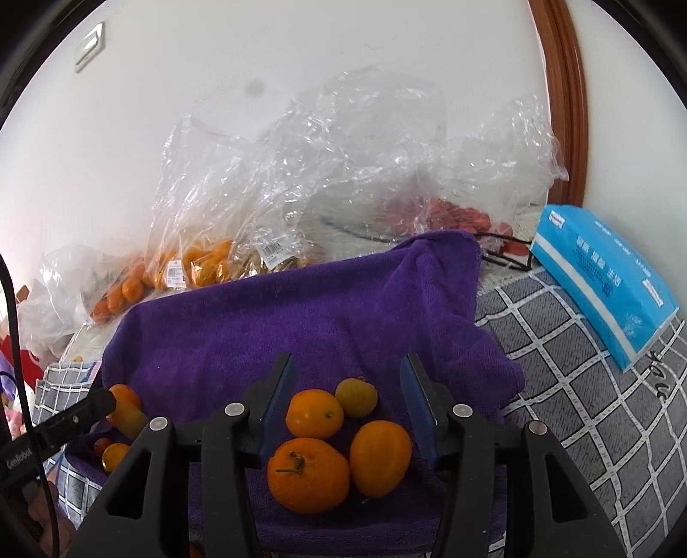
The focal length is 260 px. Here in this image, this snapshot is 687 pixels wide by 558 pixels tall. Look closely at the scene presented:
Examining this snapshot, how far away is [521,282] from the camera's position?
7.87 inches

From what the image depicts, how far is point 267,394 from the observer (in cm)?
8.5

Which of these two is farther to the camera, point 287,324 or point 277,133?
point 277,133

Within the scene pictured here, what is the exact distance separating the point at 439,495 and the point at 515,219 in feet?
1.03

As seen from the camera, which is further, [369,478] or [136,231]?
[136,231]

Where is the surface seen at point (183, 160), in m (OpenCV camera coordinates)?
(-0.198, -0.159, 0.244)

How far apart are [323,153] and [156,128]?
297 millimetres

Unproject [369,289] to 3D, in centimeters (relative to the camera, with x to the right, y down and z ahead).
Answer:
(1.7, -0.3, 22.6)

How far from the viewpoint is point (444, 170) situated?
11.61 inches

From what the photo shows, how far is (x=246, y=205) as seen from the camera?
0.961 feet

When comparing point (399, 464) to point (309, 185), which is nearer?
point (399, 464)

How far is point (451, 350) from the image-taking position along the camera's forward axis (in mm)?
143

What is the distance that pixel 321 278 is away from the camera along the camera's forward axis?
23.0cm

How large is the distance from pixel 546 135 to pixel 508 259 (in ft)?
0.61

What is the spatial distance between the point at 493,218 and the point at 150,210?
50.6cm

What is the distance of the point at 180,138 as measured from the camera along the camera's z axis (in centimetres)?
21.7

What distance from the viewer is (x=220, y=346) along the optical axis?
21.7 cm
